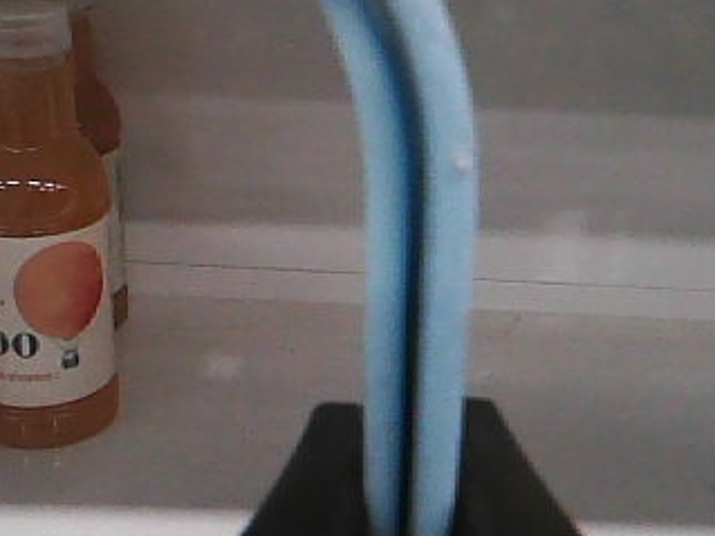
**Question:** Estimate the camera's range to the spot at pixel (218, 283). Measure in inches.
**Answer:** Roughly 24.1in

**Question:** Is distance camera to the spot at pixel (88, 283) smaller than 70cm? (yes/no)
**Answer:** Yes

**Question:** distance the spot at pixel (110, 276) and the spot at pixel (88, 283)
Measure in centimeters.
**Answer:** Roughly 2.6cm

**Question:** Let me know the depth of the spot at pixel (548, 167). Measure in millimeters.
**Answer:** Roughly 622mm

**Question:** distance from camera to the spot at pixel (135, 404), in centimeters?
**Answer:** Roughly 52.2cm

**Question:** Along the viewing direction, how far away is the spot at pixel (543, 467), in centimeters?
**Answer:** Roughly 48.9cm

